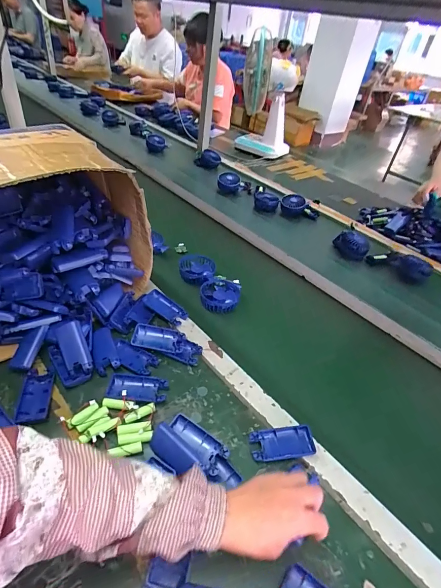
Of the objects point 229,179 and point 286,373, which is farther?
point 229,179

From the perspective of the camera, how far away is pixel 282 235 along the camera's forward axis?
1180mm

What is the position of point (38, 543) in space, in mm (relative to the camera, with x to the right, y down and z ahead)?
(-158, 217, 287)

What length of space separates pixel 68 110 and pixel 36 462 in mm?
2191

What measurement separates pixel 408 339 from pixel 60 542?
708 mm

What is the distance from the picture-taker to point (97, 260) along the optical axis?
619mm

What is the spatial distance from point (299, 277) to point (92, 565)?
72.2cm

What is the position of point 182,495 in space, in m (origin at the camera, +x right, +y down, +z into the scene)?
(-0.037, 0.197, 0.324)

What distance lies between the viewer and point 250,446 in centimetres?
50.2

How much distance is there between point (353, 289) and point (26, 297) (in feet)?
2.864

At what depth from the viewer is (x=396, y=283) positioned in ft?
3.137

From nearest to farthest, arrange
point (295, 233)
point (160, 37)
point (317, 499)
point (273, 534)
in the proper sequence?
1. point (273, 534)
2. point (317, 499)
3. point (295, 233)
4. point (160, 37)

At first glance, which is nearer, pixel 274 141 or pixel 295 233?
pixel 295 233

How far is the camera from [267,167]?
5.044 feet

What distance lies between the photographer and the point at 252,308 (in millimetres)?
932

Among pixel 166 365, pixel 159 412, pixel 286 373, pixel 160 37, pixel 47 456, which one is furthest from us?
pixel 160 37

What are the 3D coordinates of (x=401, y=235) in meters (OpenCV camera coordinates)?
(0.600, -0.193, 1.100)

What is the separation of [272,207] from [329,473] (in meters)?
0.879

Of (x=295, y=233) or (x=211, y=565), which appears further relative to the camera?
(x=295, y=233)

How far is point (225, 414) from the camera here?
541 millimetres

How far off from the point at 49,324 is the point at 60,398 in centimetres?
13.5

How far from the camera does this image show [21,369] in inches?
21.51

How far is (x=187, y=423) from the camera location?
497mm
